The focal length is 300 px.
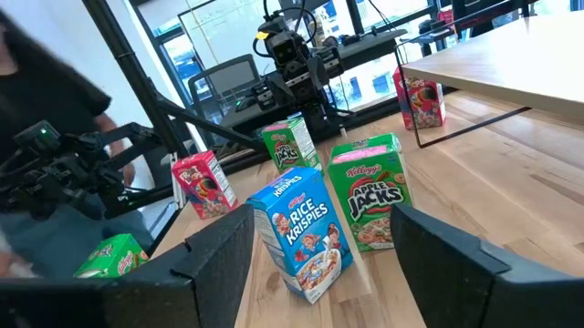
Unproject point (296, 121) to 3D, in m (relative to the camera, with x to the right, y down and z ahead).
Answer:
(-0.002, -0.076, 0.517)

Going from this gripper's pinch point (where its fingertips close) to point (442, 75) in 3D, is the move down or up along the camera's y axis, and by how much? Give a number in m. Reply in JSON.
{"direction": "up", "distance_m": 0.125}

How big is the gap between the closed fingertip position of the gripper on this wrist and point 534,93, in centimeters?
20.7

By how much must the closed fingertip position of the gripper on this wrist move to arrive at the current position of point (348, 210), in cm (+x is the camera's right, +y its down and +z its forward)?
(4.5, 3.1, 21.3)

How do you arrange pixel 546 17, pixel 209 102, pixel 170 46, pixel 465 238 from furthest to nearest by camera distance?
pixel 170 46 > pixel 209 102 > pixel 546 17 > pixel 465 238

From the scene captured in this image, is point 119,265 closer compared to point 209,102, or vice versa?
point 119,265

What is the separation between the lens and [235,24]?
3042 millimetres

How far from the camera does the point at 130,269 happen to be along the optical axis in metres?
0.310

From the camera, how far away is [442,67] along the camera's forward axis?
0.378 meters

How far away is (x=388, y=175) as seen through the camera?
29.0 centimetres

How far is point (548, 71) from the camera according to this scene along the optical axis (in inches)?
9.46

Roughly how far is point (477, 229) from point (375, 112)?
0.486 metres

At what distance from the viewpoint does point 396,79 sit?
57.9 cm

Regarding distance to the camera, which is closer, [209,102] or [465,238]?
[465,238]

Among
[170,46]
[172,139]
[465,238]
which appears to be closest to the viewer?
[465,238]

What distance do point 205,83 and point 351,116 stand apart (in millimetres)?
1367

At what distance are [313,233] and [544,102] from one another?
216 millimetres

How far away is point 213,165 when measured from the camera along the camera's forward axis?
0.561m

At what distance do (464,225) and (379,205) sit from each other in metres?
0.103

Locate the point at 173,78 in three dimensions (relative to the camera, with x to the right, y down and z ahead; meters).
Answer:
(-1.387, -0.971, 3.309)

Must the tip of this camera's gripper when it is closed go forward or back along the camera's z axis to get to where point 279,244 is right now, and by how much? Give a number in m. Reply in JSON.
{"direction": "forward", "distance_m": 0.168}

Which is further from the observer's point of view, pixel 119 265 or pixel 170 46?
pixel 170 46

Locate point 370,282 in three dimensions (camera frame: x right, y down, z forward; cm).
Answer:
(7.6, 12.2, 30.5)

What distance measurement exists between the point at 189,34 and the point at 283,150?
3120mm

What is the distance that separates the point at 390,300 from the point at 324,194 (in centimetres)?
11.8

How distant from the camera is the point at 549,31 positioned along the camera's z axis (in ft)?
1.107

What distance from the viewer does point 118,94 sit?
2651mm
